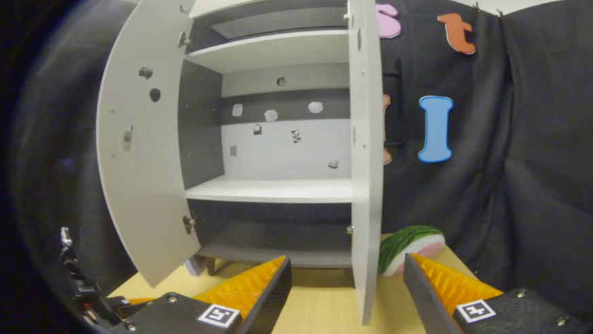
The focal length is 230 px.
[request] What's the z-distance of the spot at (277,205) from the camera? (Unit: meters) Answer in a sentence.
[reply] The camera sees the spot at (277,205) at a depth of 0.853 m.
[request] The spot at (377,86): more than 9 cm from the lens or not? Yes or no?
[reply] Yes.
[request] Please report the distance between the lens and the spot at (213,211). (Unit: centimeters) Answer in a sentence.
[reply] In camera coordinates, the spot at (213,211) has a depth of 71.3 cm.
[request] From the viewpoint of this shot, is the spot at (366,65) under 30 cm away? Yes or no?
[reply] Yes.
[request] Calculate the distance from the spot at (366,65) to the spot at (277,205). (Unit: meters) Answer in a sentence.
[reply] The spot at (366,65) and the spot at (277,205) sit about 0.720 m from each other.
